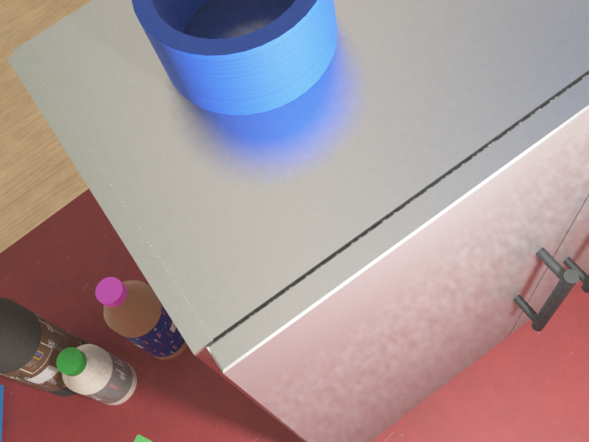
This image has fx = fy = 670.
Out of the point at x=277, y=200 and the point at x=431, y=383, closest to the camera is the point at x=277, y=200.
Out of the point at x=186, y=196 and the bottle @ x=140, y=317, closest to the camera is the point at x=186, y=196.
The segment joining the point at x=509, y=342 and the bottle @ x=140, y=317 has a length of 44 cm.
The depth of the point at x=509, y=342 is 82 cm.
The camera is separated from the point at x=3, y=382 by 89 cm.
